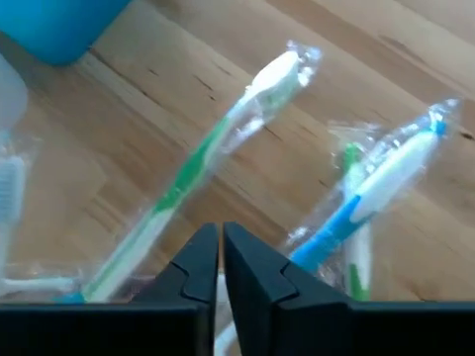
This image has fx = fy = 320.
Report the distance the green toothbrush at (284, 77) lies ahead of the fingertips along the gripper's heading.
Answer: Approx. 8.9 centimetres.
Please report the distance between the fingertips and the teal bin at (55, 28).
Answer: Distance is 13.3 centimetres.
alignment move for the green toothbrush at (284, 77)?
Answer: Just 3.9 centimetres right and 4.6 centimetres up.
